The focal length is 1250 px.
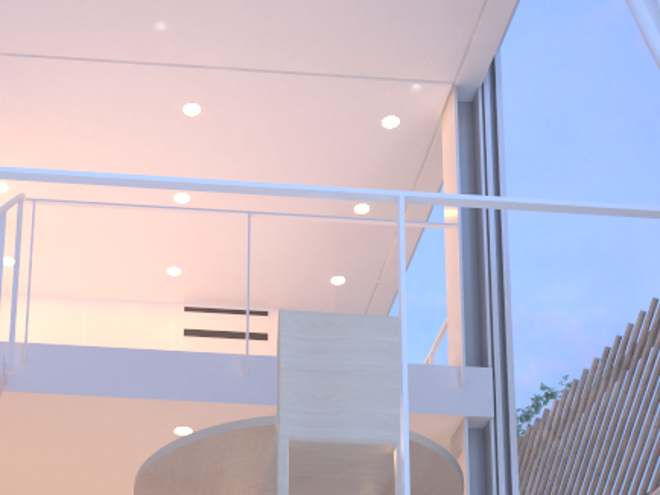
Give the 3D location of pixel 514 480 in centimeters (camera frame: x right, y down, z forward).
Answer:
(56, 67, 383)

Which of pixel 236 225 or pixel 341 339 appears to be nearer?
pixel 341 339

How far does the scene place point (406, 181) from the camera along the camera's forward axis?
4976 mm

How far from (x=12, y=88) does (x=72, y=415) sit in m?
1.20

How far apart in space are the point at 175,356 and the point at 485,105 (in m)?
1.37

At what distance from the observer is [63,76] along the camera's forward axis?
446cm

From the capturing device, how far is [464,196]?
193 centimetres

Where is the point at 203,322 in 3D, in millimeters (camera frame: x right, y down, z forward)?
(-525, 293, 5510)

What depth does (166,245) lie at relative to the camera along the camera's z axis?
522cm

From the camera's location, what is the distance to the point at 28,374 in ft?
12.3

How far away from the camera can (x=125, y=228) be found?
16.8ft

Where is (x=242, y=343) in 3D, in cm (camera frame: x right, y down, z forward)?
(-36, 38, 549)

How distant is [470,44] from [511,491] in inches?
56.2

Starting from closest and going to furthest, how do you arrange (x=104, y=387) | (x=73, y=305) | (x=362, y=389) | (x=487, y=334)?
(x=362, y=389) → (x=104, y=387) → (x=487, y=334) → (x=73, y=305)

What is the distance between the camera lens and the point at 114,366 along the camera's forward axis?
3.82 m

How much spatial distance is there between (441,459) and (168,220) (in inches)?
119

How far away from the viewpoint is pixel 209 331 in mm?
5491

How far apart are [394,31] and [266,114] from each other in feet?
1.70

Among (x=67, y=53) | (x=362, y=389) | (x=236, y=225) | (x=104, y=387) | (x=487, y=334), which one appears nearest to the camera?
(x=362, y=389)

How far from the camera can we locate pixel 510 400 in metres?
3.98

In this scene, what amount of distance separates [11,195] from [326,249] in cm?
124

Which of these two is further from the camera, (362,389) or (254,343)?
(254,343)

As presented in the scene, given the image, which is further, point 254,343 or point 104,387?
point 254,343
